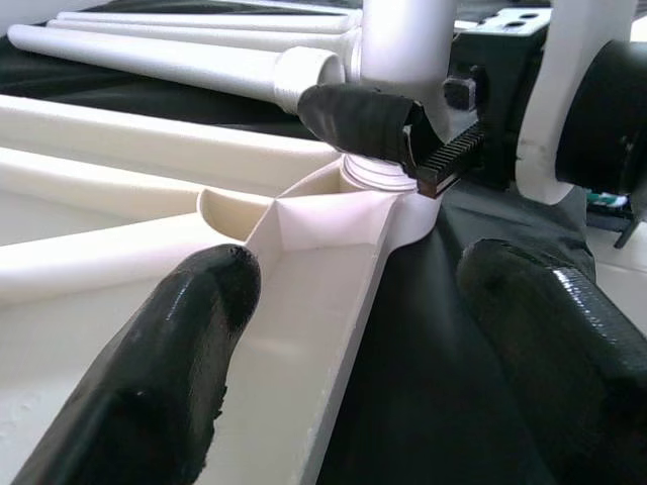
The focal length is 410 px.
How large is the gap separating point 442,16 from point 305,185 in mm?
87

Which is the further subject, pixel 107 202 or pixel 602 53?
pixel 107 202

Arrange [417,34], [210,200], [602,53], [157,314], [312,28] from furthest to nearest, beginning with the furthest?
[312,28], [210,200], [417,34], [602,53], [157,314]

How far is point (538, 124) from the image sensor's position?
123 millimetres

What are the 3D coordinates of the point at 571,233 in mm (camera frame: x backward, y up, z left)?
(-229, 4, -133)

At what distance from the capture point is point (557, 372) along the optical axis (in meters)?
0.067

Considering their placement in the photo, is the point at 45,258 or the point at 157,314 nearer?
the point at 157,314

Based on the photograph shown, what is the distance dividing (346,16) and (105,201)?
0.255 m

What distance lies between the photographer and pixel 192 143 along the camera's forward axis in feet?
0.773

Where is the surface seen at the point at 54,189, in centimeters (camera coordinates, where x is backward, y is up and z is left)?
(-22.6, 2.8, 15.2)

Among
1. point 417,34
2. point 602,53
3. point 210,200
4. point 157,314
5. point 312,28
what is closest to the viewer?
point 157,314

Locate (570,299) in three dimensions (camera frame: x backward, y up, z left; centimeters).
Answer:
(-6.7, -1.0, -3.9)

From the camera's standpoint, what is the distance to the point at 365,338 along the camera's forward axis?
0.181 m

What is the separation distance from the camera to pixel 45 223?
0.216 meters

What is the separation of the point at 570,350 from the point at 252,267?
2.47 inches

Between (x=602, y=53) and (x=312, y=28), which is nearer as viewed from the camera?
(x=602, y=53)

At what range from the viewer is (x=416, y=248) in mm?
224

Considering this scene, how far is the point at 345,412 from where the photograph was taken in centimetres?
15.6

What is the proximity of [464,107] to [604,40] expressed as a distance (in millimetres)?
40

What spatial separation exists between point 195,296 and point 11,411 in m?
0.129

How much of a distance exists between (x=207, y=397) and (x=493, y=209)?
21.5 cm

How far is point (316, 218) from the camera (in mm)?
190

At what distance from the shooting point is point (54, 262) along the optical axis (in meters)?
0.179
